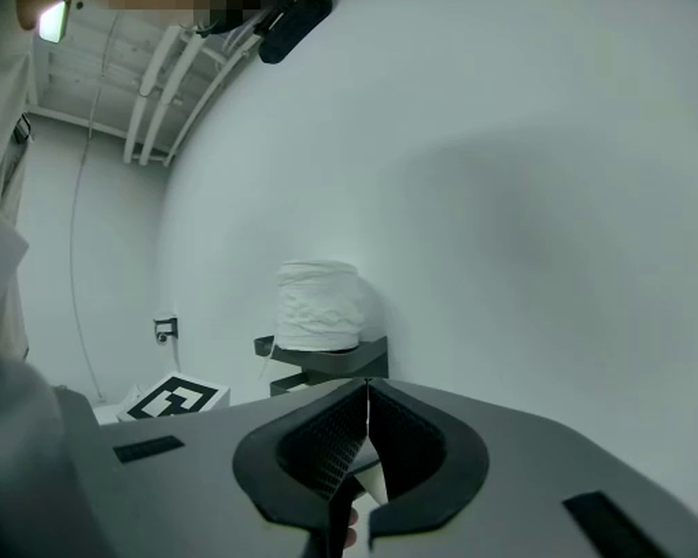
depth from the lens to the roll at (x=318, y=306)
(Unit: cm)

21.9 cm

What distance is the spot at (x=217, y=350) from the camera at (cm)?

54.6 cm

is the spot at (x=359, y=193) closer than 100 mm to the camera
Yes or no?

no

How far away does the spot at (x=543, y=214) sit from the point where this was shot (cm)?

15.5 cm

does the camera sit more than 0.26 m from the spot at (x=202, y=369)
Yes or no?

yes

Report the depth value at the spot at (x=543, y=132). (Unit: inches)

5.8 in

